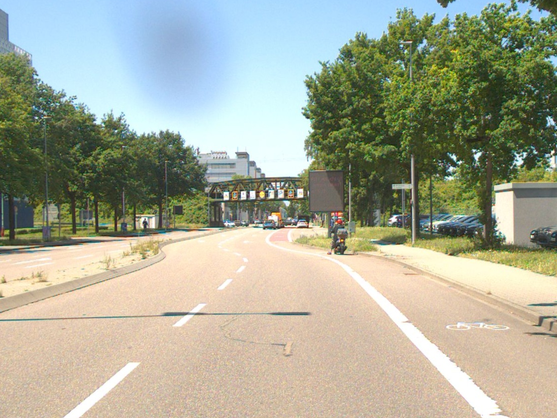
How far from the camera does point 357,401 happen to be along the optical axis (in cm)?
686

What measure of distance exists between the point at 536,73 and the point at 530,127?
205cm

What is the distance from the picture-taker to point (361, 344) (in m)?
9.91

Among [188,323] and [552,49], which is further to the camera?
[552,49]

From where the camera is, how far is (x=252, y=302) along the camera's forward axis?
15014 mm

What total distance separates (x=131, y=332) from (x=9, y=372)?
2939 millimetres

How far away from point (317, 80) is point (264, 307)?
3801 cm

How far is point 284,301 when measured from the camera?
1512 centimetres

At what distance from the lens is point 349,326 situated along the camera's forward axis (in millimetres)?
11548

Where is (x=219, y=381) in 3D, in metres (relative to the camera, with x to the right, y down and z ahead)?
(-0.56, 1.57, 7.69)

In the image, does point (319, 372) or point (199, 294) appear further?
point (199, 294)

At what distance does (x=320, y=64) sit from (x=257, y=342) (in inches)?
1636

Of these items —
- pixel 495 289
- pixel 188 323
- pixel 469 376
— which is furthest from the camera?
pixel 495 289

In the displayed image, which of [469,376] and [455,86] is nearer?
[469,376]

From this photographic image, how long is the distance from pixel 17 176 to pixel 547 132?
45.8 m

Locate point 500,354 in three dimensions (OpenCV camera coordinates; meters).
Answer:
(2.53, 1.59, 9.05)

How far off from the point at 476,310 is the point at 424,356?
4.72 metres

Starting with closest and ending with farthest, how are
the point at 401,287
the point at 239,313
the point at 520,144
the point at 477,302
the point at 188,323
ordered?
the point at 188,323
the point at 239,313
the point at 477,302
the point at 401,287
the point at 520,144

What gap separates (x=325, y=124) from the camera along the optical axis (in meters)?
48.8

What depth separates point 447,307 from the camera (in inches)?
546

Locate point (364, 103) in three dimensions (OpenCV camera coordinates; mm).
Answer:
(4989, -5848, 46765)

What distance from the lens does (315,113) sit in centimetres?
4866

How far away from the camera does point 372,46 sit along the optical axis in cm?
5241
